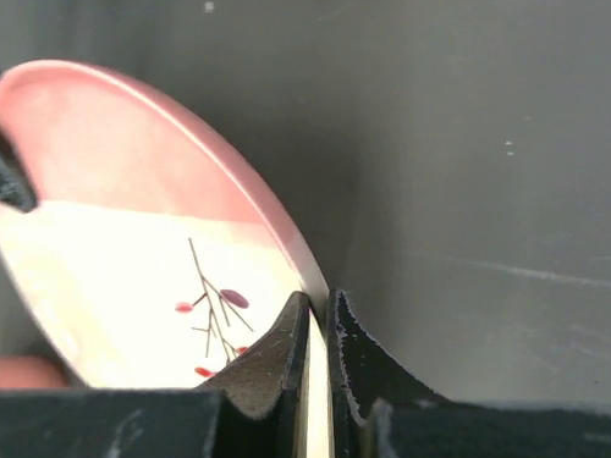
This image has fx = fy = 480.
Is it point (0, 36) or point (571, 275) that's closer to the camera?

point (571, 275)

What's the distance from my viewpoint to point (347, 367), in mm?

87 mm

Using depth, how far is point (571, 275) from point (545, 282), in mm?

12 mm

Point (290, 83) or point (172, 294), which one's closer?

point (172, 294)

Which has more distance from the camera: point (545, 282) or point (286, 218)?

point (545, 282)

